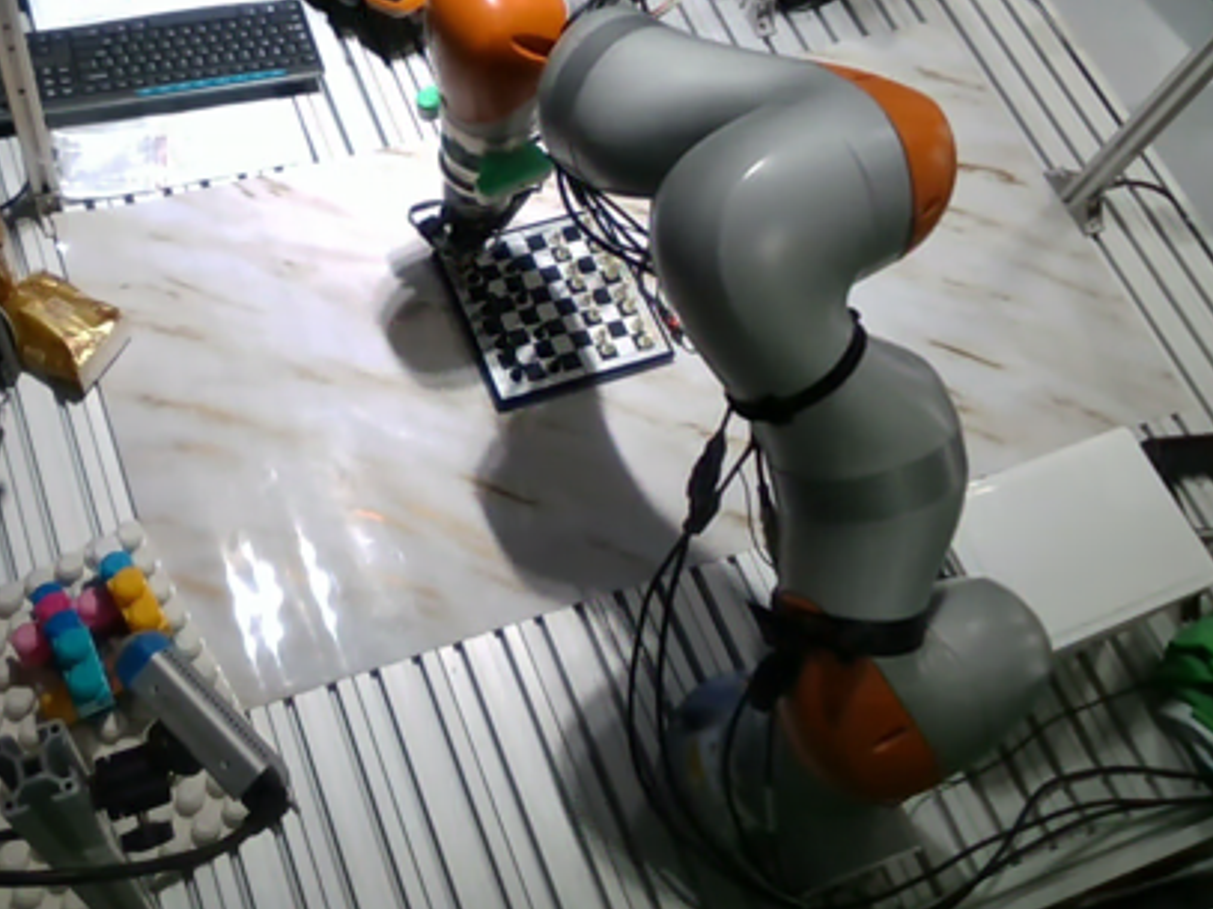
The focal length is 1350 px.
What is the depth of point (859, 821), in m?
0.967
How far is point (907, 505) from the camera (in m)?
0.909
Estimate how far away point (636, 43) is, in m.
0.996
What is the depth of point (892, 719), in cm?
93.6
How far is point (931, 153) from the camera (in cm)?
86.6
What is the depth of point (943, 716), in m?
0.940
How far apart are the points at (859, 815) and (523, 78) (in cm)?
64.6
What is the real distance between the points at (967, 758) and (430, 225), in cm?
74.5
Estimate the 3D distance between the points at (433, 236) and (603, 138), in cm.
44.8
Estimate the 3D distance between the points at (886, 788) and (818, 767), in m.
0.048
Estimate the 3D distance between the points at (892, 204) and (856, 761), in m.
0.389
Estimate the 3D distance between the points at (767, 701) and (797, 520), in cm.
14.4
